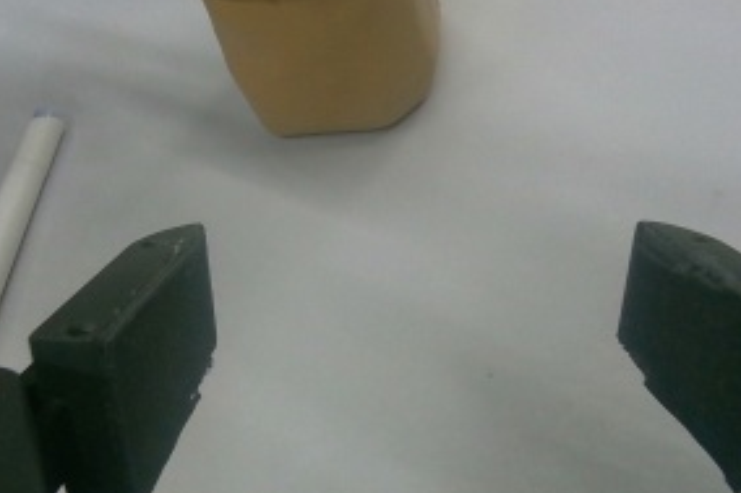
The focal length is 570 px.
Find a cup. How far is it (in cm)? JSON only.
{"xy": [330, 27], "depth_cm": 15.4}
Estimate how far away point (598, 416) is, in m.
0.133
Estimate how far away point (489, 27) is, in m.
0.212
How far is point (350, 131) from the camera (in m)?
0.197
